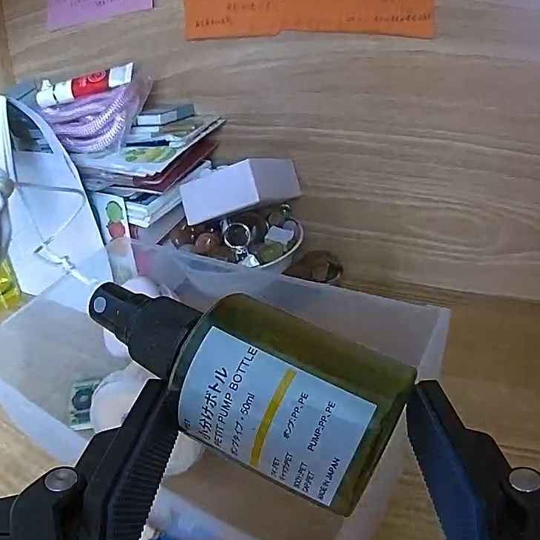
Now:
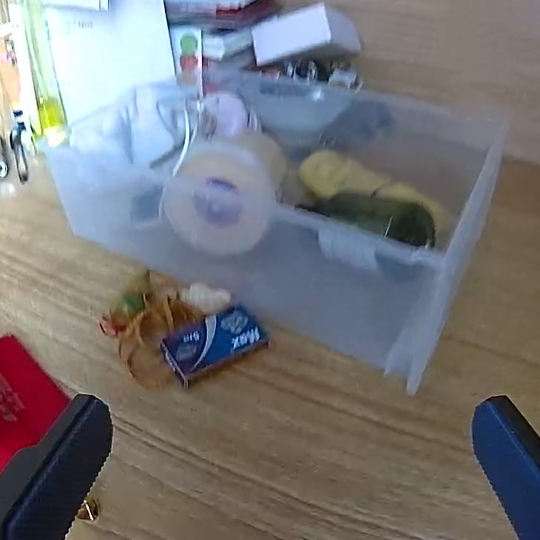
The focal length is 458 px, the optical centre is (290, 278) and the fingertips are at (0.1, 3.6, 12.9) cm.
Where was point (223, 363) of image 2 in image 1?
out of view
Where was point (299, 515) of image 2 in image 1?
out of view
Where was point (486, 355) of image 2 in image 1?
out of view
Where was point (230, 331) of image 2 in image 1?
out of view
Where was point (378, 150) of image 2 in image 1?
[311, 340]
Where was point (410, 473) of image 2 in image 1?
out of view
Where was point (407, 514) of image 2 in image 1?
out of view
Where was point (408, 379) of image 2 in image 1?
out of view
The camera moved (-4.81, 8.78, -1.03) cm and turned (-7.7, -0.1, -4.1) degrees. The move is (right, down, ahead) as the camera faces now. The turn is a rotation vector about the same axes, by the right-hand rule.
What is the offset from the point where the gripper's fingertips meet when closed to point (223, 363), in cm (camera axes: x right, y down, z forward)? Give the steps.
Same point in image 1: out of view, so can't triangulate
Depth ~ 21.0 cm
Right of the camera = (x - centre x) * depth / focal length = (223 - 290) * 21.0 / 458 = -3.1 cm
Down from the camera = (y - centre y) * depth / focal length = (363 - 278) * 21.0 / 458 = 3.9 cm
From the fingertips = (right, down, depth) - fingertips = (-3.1, 3.9, 21.0) - (0.1, 3.6, 12.9) = (-3.2, 0.3, 8.1) cm
Would the fingertips close on that exact spot? no
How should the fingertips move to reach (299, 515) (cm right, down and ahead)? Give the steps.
Same point in image 1: out of view, so can't triangulate
Depth ~ 16.0 cm
Right of the camera ~ 0.4 cm
Down from the camera ~ 9.2 cm
From the fingertips = (right, down, depth) - fingertips = (0.4, 9.2, 16.0) - (0.1, 3.6, 12.9) = (0.3, 5.6, 3.1) cm
Would the fingertips close on that exact spot? no
